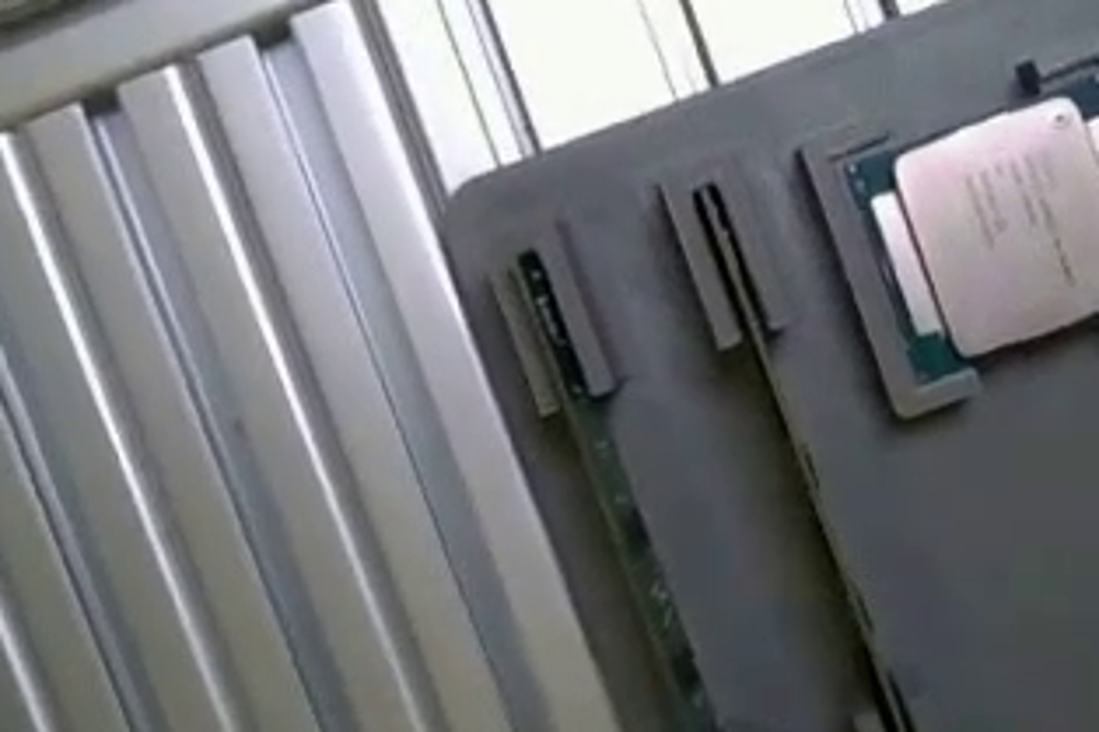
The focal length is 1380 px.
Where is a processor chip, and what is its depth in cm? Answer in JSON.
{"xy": [1009, 201], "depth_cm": 26.4}
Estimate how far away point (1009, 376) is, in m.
0.280
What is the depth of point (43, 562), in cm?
30.6
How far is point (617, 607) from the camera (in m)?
0.295
